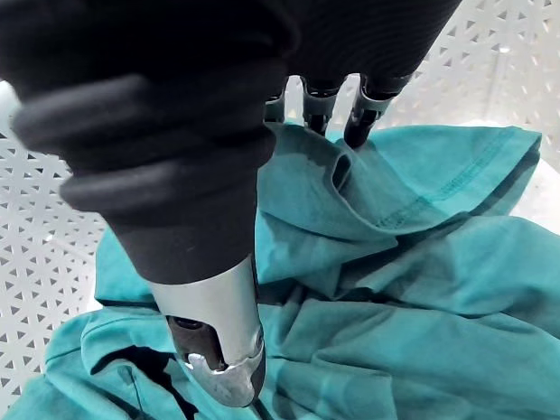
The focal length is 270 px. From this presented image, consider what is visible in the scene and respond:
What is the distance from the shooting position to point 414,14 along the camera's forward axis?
0.061 metres

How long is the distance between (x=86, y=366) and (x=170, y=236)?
134 mm

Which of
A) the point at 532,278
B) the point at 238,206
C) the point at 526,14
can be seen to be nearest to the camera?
the point at 238,206

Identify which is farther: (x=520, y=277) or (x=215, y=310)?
(x=520, y=277)

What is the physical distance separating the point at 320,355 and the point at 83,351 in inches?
4.67

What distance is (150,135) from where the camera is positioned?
4.6 cm

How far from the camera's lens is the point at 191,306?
0.207ft

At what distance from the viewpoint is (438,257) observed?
133 millimetres

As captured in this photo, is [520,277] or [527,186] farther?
[527,186]

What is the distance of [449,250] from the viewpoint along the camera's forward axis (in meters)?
0.132

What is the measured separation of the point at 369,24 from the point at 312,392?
0.134 metres

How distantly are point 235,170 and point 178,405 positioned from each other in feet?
0.478

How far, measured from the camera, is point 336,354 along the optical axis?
124mm

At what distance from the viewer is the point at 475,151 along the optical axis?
17.1 cm

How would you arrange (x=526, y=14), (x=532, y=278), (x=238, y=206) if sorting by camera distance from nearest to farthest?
(x=238, y=206), (x=532, y=278), (x=526, y=14)

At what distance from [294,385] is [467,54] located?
0.772 ft

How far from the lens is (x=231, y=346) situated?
70 mm

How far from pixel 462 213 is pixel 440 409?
0.312 feet

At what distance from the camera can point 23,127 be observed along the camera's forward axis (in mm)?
44

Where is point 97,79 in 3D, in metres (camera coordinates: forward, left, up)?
(0.040, 0.027, 0.019)

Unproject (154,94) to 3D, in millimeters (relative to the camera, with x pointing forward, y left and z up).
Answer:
(43, 19, 18)

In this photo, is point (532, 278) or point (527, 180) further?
point (527, 180)

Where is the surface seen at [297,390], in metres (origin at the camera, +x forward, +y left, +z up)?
(0.121, -0.008, -0.082)
